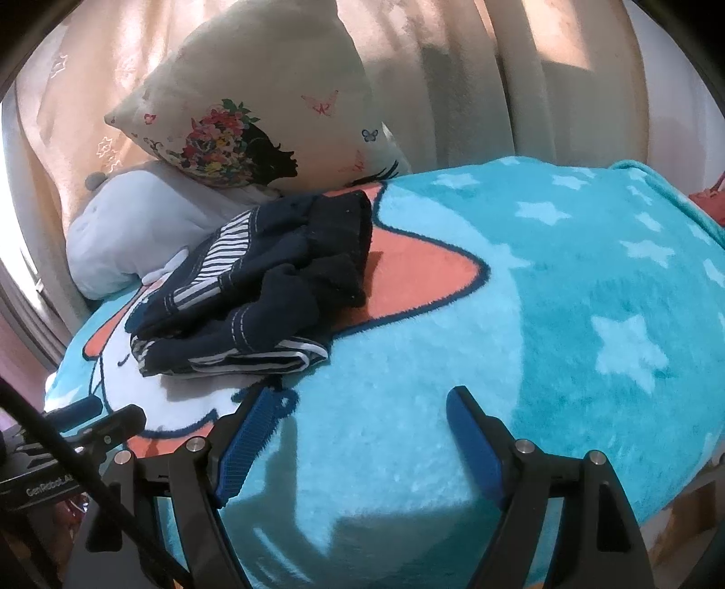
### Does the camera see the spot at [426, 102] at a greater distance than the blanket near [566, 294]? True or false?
true

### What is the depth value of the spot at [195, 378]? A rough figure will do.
17 cm

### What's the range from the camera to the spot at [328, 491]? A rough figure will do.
10 cm

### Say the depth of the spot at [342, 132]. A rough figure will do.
27 cm

